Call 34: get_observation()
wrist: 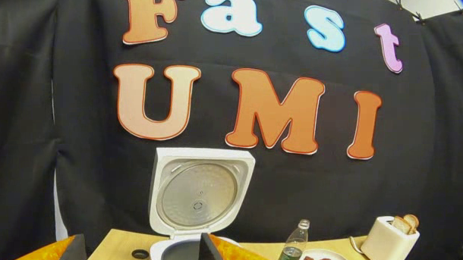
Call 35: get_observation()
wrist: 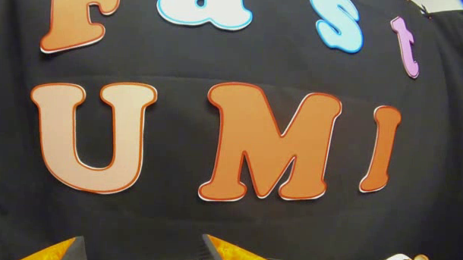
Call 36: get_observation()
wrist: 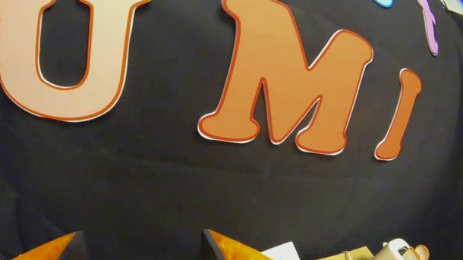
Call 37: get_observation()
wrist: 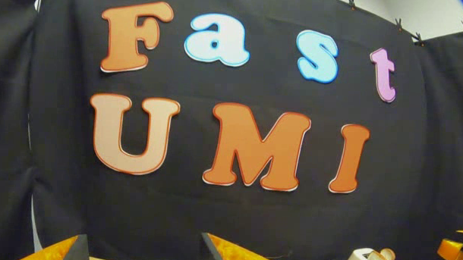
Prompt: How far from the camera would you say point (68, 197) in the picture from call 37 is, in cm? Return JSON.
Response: {"estimate_cm": 80.1}

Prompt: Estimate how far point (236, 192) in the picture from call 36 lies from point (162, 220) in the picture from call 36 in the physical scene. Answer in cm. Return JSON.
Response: {"estimate_cm": 18.0}

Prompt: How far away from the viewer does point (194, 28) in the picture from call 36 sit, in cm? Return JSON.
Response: {"estimate_cm": 37.1}

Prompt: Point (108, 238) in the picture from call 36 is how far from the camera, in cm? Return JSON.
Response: {"estimate_cm": 48.9}

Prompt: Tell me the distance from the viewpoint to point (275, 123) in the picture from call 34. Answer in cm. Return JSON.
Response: {"estimate_cm": 88.6}

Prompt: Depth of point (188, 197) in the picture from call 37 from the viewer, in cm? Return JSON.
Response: {"estimate_cm": 82.6}

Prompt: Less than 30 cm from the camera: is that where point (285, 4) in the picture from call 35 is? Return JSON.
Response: {"estimate": false}

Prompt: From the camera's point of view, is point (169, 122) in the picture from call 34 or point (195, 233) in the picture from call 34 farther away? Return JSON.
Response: {"estimate": "point (169, 122) in the picture from call 34"}

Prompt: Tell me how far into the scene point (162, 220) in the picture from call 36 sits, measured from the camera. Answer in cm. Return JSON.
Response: {"estimate_cm": 49.5}

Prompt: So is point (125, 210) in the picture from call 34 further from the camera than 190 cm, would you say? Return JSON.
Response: {"estimate": false}

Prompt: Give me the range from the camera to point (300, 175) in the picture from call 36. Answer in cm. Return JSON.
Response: {"estimate_cm": 54.2}

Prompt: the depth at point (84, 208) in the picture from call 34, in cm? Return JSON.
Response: {"estimate_cm": 86.1}

